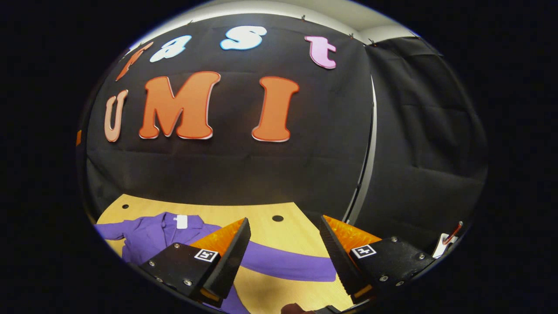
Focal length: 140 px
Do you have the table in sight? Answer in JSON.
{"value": true}

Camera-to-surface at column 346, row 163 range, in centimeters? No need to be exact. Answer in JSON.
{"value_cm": 70}

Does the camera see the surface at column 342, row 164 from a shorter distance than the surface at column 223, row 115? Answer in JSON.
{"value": false}

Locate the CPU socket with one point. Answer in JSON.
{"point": null}

